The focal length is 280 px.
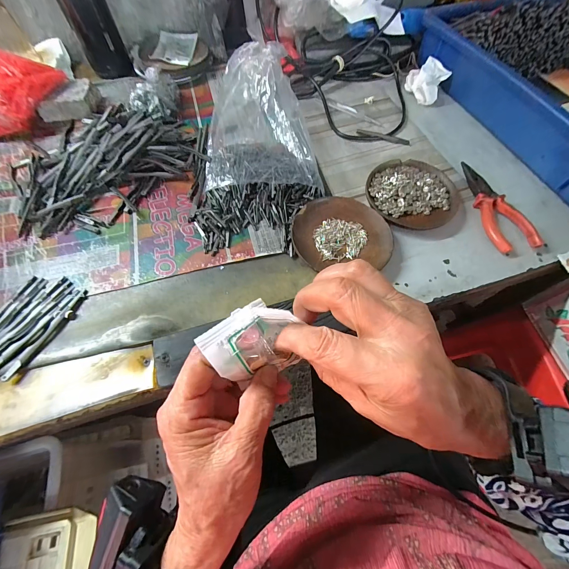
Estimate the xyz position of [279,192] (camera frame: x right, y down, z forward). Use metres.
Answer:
(-0.006, -0.117, 0.356)

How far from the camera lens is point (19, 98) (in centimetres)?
38.6

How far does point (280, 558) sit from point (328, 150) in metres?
0.483

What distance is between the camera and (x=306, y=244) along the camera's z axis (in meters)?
0.323

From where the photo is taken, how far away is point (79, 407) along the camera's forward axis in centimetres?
24.8

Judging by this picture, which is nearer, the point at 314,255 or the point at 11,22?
the point at 314,255

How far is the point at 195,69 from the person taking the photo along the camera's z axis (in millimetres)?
483

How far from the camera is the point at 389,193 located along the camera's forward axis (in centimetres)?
35.7

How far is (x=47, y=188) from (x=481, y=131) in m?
0.630

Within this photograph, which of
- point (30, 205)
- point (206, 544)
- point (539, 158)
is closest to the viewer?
point (206, 544)

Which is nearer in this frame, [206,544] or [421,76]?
[206,544]

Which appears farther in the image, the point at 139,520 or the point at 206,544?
the point at 139,520

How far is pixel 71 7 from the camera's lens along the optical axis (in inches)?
16.11

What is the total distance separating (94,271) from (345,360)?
1.008 ft

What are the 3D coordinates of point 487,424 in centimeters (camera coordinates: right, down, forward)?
(11.6, 8.0, 16.2)

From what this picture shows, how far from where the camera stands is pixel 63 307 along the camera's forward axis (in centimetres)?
29.0

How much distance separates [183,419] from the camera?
0.162m

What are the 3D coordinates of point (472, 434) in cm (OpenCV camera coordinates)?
(10.5, 8.4, 15.7)

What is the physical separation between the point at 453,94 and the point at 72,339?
65.3cm

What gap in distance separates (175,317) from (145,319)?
30 mm

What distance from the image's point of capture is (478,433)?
15.8 centimetres

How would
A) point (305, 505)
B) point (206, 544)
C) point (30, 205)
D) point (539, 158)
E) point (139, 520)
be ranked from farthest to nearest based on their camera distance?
point (539, 158) > point (30, 205) > point (305, 505) > point (139, 520) > point (206, 544)

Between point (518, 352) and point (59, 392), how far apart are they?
62.8cm
